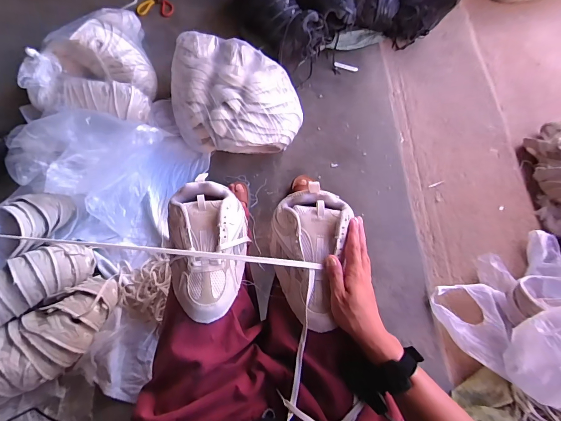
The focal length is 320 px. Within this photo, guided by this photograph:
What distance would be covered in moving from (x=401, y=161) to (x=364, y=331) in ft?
2.583

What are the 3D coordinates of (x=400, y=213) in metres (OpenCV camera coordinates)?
(0.366, 0.009, 1.054)

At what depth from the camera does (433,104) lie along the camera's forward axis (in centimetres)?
119.6

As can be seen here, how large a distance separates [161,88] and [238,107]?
0.452m

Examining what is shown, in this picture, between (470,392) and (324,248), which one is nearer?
(324,248)

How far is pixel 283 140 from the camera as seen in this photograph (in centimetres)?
102.9

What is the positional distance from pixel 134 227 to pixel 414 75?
113.2cm

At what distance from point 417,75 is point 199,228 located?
1.110 metres

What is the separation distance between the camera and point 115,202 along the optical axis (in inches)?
36.56

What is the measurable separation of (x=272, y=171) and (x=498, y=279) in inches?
27.29

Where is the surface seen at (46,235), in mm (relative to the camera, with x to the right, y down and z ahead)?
(-697, 74, 894)

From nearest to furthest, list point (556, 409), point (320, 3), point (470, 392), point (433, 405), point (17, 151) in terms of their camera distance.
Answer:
point (433, 405) < point (556, 409) < point (470, 392) < point (17, 151) < point (320, 3)

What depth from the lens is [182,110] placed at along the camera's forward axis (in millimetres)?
1036

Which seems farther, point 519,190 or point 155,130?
point 519,190

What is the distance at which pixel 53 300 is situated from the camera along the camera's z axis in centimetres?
83.5

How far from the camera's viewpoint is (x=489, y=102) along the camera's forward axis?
1216 millimetres

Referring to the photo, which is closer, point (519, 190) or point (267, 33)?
point (519, 190)

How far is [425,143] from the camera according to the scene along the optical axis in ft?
3.712

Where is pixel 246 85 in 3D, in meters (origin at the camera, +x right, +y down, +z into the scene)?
(-0.110, -0.391, 1.010)

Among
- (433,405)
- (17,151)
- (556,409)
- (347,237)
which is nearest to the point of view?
(433,405)

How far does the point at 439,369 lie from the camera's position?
34.52 inches

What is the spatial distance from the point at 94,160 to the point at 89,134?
0.078 m

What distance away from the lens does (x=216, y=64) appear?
3.391ft
